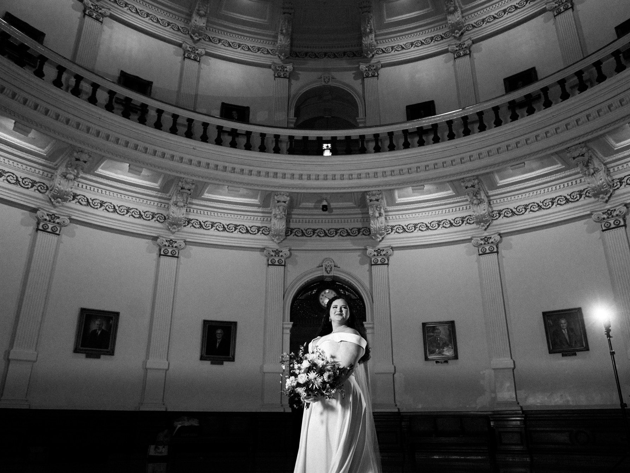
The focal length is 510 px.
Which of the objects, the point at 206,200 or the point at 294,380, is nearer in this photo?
the point at 294,380

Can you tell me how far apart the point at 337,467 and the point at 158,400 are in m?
8.17

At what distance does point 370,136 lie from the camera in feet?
45.1

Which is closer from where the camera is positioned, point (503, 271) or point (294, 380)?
point (294, 380)

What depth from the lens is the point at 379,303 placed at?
41.3ft

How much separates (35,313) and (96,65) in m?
6.39

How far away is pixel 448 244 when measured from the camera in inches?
496

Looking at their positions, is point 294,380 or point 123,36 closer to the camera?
point 294,380

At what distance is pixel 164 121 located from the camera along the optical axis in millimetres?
13063

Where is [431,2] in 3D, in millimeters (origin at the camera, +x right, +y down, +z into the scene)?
(3358, -6761, 14845)

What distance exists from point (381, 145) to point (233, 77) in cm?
480

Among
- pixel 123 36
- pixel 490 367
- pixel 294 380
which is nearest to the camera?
pixel 294 380

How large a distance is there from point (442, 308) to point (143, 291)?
701cm

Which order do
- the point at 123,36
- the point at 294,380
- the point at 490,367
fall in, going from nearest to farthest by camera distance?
the point at 294,380
the point at 490,367
the point at 123,36

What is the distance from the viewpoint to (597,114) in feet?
32.5

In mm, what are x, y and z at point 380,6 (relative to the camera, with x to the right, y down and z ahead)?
(1965, -6865, 15336)

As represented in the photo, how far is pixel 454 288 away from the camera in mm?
12252

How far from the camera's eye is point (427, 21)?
14.8m

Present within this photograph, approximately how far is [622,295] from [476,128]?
5.17 m

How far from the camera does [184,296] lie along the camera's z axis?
12177 millimetres

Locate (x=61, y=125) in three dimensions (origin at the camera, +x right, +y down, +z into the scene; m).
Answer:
(-4.96, -2.17, 10.08)

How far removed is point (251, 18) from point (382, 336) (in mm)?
10024

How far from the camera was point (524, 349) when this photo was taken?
36.6ft
